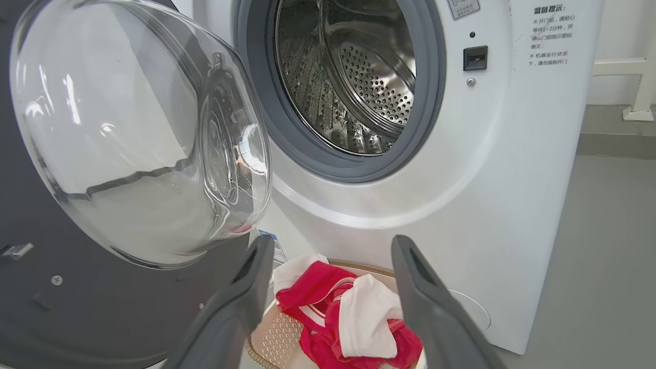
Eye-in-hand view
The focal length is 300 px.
Tell me how far into the scene the spot at [501, 43] sits, measured from the camera. (Unit: centimetres)
Answer:
27.7 centimetres
Which of the spot at [323, 356] and the spot at [377, 11] is at the front, depth-wise?
Answer:
the spot at [323, 356]
Which of the spot at [513, 5] or the spot at [21, 320] is the shorter distance from the camera?
Answer:
the spot at [21, 320]
Camera distance of the spot at [62, 306] in centimetres?
Answer:
19.8 centimetres
what is distance of the spot at [318, 151] to the camera
(Unit: centimetres)
Answer:
52.2 centimetres
How distant is the spot at [513, 5] from the spot at [501, 43] in centimetres?
Answer:
3.5 centimetres
